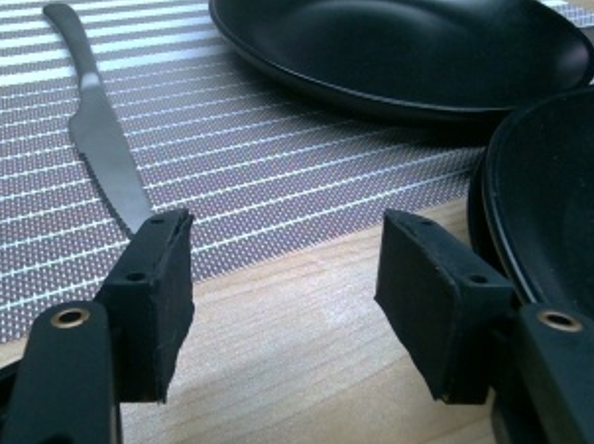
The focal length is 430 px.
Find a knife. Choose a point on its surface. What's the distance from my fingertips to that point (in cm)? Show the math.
Where the fingertips would meet: pixel (281, 248), depth ~ 11.4 cm
Knife: pixel (103, 144), depth ~ 18.6 cm
Ahead = object depth - fingertip depth = 18.6 - 11.4 = 7.2 cm
Right of the fingertips ~ -7.1 cm
Down from the fingertips ~ -4.0 cm
Straight-line distance = sqrt(ahead**2 + right**2 + down**2) = sqrt(7.2**2 + (-7.1)**2 + (-4.0)**2) = 10.9 cm
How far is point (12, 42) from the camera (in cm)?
24.9
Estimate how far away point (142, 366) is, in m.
0.071
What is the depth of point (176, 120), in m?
0.204
